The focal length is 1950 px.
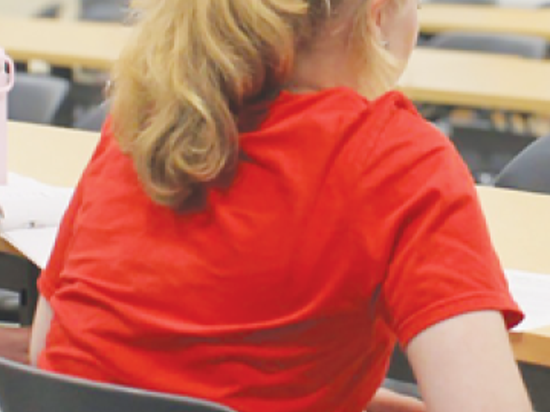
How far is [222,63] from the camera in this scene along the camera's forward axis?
5.86 feet

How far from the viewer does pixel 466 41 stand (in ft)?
21.6

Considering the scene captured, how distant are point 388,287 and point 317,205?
0.10 metres

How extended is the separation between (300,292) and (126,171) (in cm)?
24

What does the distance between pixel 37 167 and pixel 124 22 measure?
4.49ft

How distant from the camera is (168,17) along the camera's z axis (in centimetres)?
183

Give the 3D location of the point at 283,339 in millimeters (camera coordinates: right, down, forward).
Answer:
(8, 121, 1778)

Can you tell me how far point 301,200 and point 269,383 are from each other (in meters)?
0.17

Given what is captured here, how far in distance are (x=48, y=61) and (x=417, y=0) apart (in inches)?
188

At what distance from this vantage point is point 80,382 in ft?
5.44

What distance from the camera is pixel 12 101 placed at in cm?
447

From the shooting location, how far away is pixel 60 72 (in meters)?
7.54

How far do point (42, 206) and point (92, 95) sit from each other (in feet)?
13.1

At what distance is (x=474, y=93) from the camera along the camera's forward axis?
5.13 m

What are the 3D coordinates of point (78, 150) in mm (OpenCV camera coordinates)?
(-356, -101, 3592)

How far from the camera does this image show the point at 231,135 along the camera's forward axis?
5.83 feet

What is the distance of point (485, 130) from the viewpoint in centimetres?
567

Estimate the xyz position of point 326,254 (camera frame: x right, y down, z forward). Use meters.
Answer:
(0.05, 0.04, 1.75)
